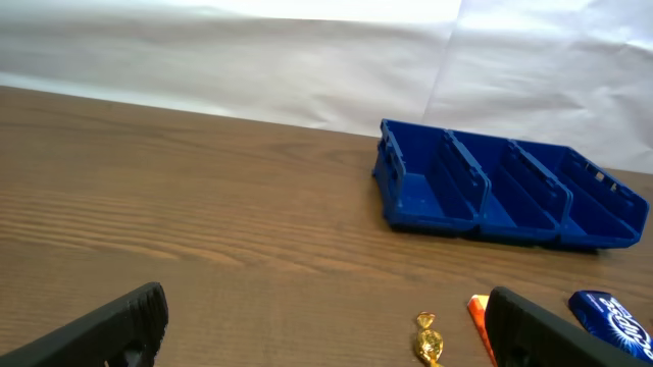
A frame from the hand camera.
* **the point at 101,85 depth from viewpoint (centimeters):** 57.1
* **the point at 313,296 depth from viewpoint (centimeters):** 30.5
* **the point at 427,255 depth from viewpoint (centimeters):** 37.5
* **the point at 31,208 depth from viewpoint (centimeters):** 34.2
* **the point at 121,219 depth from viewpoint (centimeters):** 34.9
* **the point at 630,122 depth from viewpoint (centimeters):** 59.1
